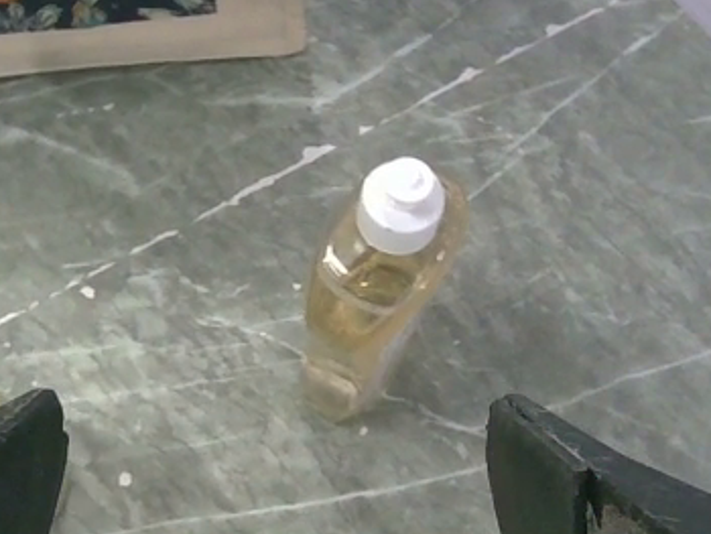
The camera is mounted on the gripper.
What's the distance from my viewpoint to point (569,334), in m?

approximately 0.472 meters

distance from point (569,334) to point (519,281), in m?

approximately 0.043 meters

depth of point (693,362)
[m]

approximately 0.472 meters

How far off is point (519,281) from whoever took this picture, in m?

approximately 0.484 meters

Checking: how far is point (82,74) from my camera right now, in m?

approximately 0.518 meters

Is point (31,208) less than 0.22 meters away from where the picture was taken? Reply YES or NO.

NO

